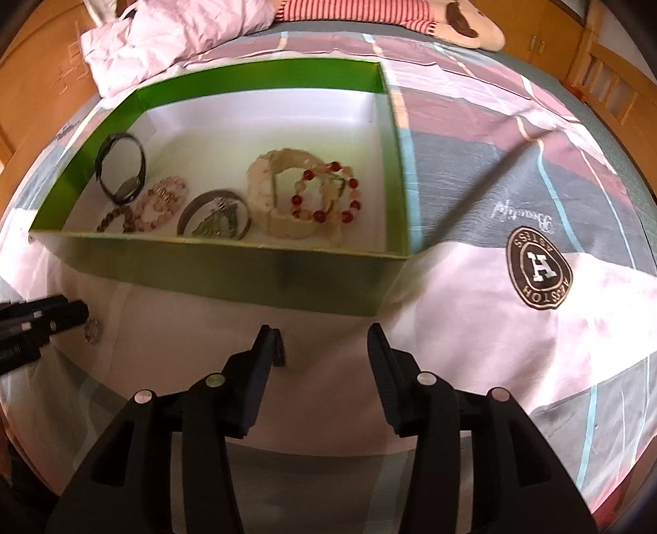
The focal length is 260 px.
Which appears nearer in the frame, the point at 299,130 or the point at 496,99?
the point at 299,130

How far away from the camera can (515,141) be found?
0.801 ft

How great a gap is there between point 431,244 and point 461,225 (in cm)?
2.7

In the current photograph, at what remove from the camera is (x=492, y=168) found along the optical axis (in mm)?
215

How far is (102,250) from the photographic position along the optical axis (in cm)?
10.3

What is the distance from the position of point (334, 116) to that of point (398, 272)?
20.9 centimetres

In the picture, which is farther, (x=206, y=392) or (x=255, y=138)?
(x=255, y=138)

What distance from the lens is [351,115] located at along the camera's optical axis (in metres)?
0.23

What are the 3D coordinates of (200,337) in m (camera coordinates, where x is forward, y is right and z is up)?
(0.141, -0.079, -0.044)

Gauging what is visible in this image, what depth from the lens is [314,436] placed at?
11.8cm

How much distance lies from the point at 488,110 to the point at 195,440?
454mm

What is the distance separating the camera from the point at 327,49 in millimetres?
369

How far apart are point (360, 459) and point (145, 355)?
0.15m

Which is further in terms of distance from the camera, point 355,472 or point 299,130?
point 299,130

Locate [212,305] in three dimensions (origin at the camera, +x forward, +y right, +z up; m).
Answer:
(0.150, -0.073, -0.024)

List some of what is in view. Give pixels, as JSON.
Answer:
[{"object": "red bead bracelet", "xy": [327, 198]}]

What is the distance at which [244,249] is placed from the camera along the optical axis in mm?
89

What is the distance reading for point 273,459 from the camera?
11.0 centimetres
